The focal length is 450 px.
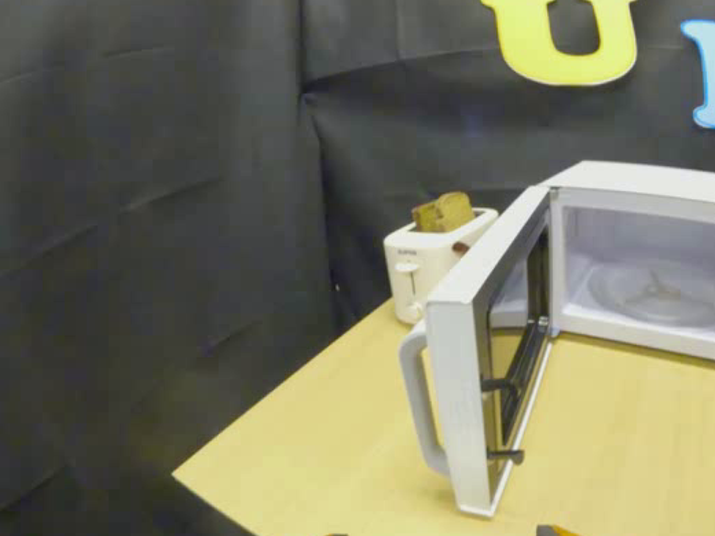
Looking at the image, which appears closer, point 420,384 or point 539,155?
point 420,384

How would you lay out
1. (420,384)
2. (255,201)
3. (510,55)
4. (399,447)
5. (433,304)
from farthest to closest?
(255,201)
(510,55)
(399,447)
(420,384)
(433,304)

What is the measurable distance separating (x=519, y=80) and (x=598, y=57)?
194 millimetres

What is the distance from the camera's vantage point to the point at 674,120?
0.733 meters

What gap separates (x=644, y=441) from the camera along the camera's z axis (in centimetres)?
38.8

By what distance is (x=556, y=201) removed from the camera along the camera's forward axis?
557 millimetres

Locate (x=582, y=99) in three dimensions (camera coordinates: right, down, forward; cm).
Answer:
(46.0, -45.3, 82.1)

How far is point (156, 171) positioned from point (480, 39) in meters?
0.761

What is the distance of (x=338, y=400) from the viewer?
612 mm

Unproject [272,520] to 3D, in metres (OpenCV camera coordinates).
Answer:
(-0.111, 0.313, 0.416)

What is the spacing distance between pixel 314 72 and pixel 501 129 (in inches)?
20.12

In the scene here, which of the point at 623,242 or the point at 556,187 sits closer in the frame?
the point at 556,187

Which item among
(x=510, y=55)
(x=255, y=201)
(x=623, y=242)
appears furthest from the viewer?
(x=255, y=201)

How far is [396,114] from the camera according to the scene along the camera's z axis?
3.377ft

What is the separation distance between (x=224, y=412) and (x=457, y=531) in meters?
0.779

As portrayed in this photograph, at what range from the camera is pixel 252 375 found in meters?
1.051

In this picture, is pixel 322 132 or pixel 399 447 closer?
pixel 399 447

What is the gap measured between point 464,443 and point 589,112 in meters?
0.867

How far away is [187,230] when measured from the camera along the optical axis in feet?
3.000

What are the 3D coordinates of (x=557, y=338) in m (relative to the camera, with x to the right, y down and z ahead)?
(0.316, 0.120, 0.636)

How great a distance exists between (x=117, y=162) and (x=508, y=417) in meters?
0.864

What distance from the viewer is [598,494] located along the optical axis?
0.341 metres

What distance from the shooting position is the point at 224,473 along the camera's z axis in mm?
510
